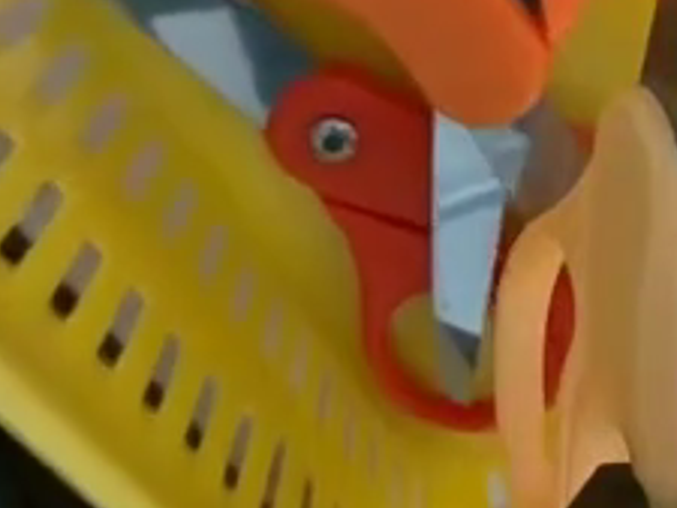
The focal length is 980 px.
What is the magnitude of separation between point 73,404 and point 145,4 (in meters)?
0.055

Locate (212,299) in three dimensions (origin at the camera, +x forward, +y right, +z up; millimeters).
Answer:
(144, -16, -7)

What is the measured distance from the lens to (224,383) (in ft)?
0.457

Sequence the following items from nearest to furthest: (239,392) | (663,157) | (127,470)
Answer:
(663,157) < (127,470) < (239,392)

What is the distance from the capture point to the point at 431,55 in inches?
5.21

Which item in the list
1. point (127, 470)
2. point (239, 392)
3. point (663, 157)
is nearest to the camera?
point (663, 157)

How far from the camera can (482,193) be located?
0.145m

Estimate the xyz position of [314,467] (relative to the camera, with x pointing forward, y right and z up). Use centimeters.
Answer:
(15.0, -0.3, -3.2)

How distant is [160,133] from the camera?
146 mm

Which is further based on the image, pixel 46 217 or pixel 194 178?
pixel 194 178

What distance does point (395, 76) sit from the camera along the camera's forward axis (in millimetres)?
142

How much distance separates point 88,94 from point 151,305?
2.8 cm

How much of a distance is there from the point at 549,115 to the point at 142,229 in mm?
57

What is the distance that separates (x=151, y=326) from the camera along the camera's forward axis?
5.17 inches

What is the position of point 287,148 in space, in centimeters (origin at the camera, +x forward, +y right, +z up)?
(14.6, -0.6, 1.5)

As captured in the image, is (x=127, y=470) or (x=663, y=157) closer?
(x=663, y=157)

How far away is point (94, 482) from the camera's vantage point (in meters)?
0.116

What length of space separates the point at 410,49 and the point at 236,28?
0.024m

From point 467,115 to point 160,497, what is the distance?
0.063 metres

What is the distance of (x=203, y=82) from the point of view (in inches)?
5.71

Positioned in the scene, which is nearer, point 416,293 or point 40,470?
point 40,470

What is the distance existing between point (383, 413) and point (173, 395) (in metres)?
0.050

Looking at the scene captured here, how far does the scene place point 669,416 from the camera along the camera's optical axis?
0.096 meters
